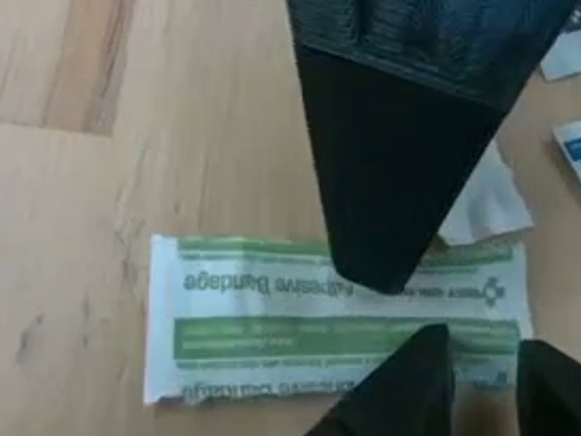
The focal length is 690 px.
- What depth would a depth sensor at the camera report for the green-and-white striped bandage strip at 258,313?
- 10.5 centimeters.
- Estimate depth: the spot at 488,196.
- 12.2 centimeters.
- Which has more distance from the camera: the spot at 90,305 or the spot at 367,86?
- The spot at 90,305.
- checking depth order, the spot at 141,235 or the spot at 360,39 nearer the camera?
- The spot at 360,39.
- What depth does the camera see the spot at 364,260 at?
- 10.1 centimeters.
